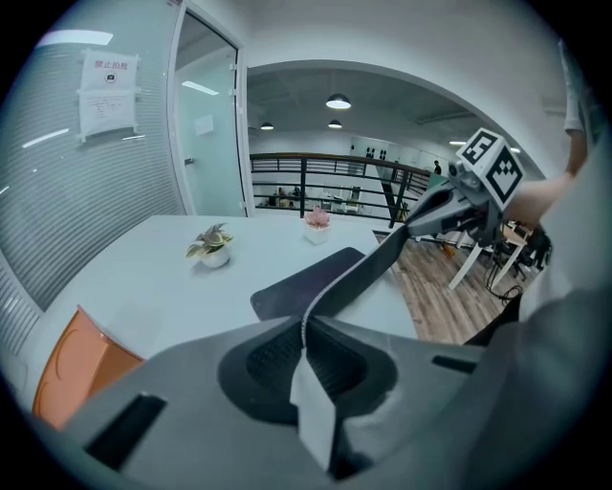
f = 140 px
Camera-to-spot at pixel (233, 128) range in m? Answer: 1.32 m
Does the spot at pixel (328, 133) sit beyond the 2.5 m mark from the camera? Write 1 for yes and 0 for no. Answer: 1
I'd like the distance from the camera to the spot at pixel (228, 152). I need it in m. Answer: 1.48 m
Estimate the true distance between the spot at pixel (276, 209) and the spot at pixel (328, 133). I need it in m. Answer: 4.76 m
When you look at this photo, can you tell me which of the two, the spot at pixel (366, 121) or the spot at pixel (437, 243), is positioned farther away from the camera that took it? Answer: the spot at pixel (366, 121)
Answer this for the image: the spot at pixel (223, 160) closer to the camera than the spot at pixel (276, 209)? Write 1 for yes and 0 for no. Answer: 1
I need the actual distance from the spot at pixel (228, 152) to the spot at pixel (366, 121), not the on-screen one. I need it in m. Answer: 5.39 m
